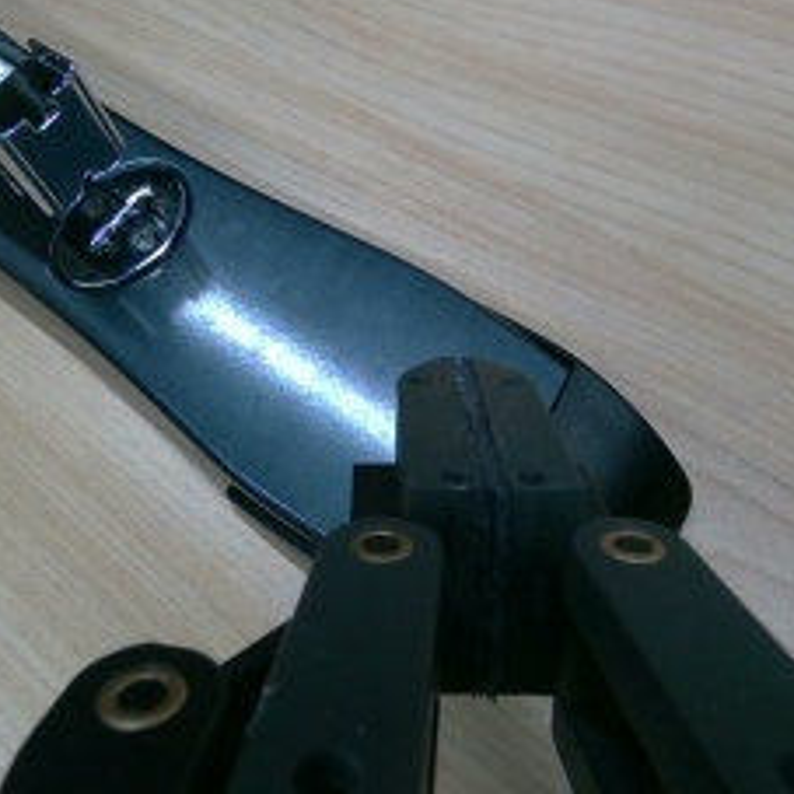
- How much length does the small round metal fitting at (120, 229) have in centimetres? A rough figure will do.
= 3
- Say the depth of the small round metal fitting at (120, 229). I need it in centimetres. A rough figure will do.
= 13
